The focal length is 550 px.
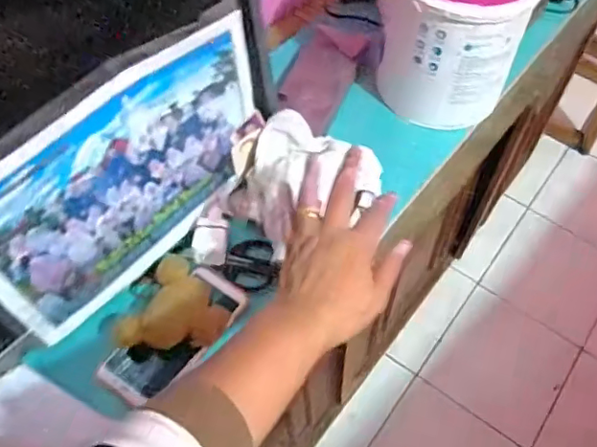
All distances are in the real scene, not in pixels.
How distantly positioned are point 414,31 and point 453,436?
0.894 meters

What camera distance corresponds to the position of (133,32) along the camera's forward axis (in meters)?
0.456

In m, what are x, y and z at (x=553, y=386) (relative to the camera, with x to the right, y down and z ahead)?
(0.580, 0.371, 1.176)

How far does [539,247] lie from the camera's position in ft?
4.681

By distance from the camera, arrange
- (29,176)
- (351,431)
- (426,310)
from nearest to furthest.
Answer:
(29,176)
(351,431)
(426,310)

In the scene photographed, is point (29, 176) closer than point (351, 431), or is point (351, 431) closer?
point (29, 176)

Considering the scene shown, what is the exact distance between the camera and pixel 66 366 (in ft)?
1.880

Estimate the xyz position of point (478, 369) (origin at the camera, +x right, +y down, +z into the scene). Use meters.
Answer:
(0.416, 0.338, 1.215)

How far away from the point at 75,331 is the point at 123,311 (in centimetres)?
4.8

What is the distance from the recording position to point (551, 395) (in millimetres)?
1167

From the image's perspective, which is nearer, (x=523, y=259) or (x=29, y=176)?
(x=29, y=176)

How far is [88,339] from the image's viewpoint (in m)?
0.586

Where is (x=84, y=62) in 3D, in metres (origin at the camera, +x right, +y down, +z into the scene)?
(-0.153, -0.118, 0.439)

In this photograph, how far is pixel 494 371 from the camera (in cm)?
121.0

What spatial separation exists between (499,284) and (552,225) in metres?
0.289

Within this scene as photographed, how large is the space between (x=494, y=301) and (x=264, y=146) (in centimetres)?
89.5

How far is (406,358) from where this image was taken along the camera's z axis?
1235mm

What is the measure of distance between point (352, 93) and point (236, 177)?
0.691ft

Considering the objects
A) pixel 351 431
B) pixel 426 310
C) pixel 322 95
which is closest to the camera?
pixel 322 95

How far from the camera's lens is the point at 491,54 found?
0.613 meters

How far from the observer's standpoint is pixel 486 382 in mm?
1198

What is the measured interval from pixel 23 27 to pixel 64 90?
5.2 centimetres

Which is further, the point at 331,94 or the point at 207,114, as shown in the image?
the point at 331,94
